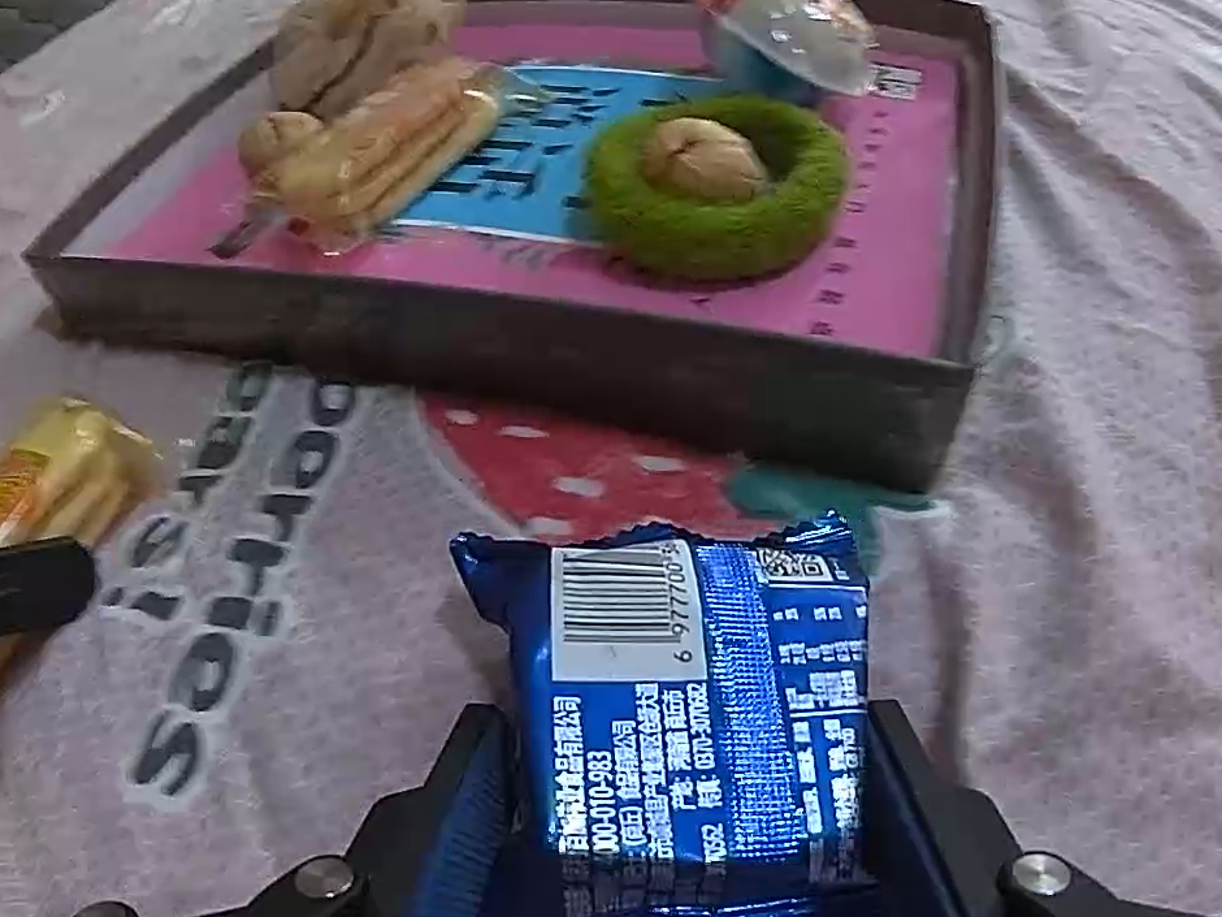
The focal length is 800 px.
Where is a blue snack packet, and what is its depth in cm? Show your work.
Pixel: (689, 683)
Edges: (514, 752), (862, 734)
Span in pixels = sqrt((862 - 514)^2 + (752 - 734)^2) = 348 px
Real span: about 4.7 cm
Depth = focal length * real span / span in pixels = 800 * 4.7 / 348 = 10.8 cm
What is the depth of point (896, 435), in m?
0.154
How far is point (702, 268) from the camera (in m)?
0.191
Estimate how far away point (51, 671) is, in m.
0.136
